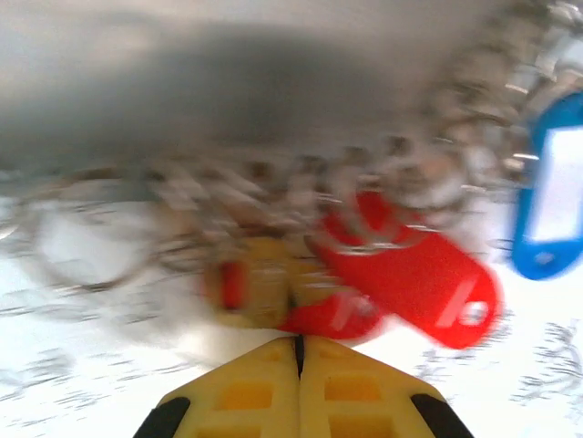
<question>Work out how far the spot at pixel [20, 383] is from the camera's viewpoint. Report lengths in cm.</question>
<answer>about 8.4 cm</answer>
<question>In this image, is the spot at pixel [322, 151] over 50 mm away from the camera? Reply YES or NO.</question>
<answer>YES</answer>
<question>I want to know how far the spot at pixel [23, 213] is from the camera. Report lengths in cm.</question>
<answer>about 7.0 cm</answer>
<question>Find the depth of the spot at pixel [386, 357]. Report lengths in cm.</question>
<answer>about 10.1 cm</answer>
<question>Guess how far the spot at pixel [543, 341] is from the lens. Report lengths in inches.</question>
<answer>about 4.3 in</answer>
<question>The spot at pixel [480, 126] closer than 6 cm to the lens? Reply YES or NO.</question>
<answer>NO</answer>
